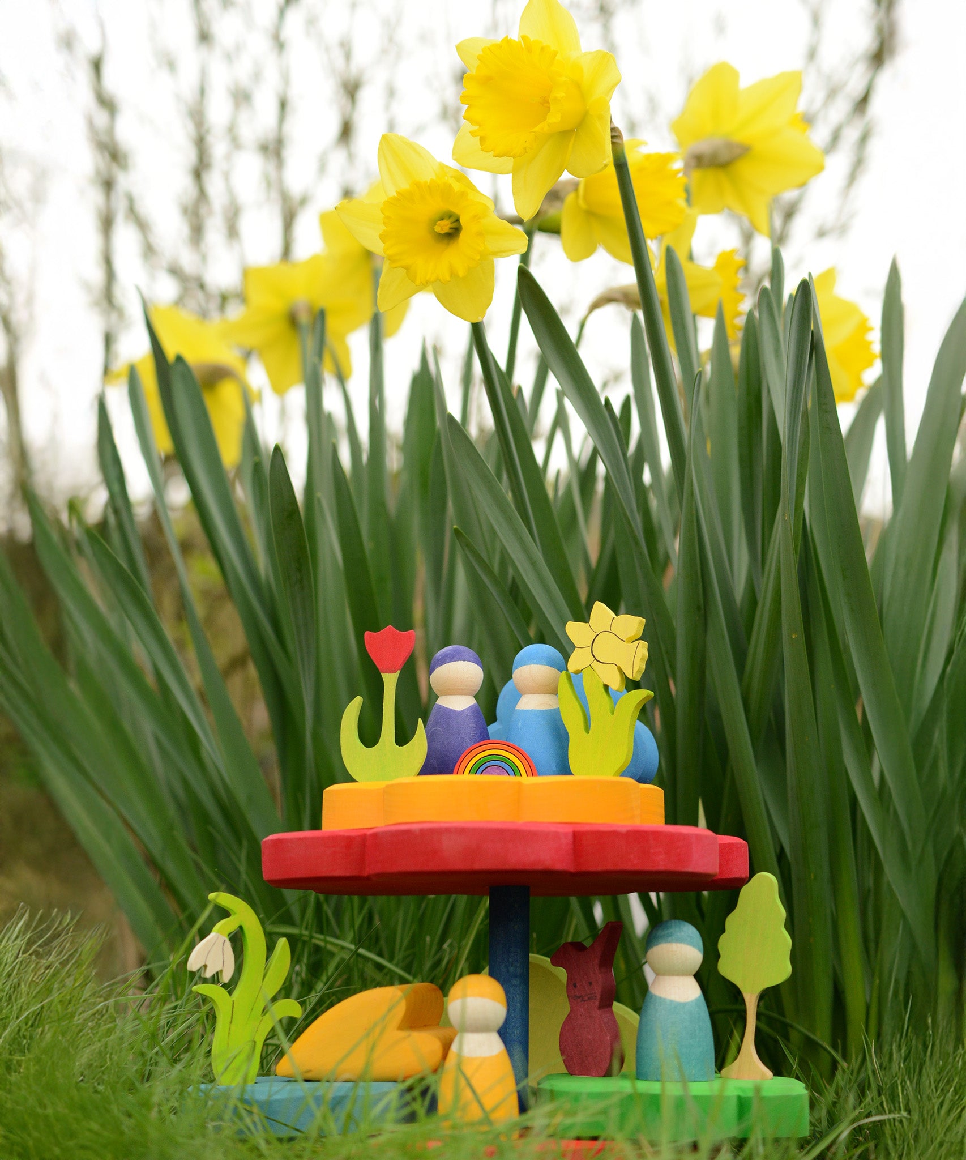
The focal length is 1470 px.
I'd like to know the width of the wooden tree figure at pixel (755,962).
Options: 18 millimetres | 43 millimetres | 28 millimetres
28 millimetres
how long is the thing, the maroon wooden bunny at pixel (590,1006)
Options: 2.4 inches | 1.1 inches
2.4 inches
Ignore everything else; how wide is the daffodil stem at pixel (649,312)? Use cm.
0.8 centimetres
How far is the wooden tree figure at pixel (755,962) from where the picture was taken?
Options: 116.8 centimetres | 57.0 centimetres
57.0 centimetres
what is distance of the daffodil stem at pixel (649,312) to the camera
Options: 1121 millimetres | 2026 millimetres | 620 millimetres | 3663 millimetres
620 millimetres
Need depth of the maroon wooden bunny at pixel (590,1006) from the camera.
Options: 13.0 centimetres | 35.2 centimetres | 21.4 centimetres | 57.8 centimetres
57.8 centimetres
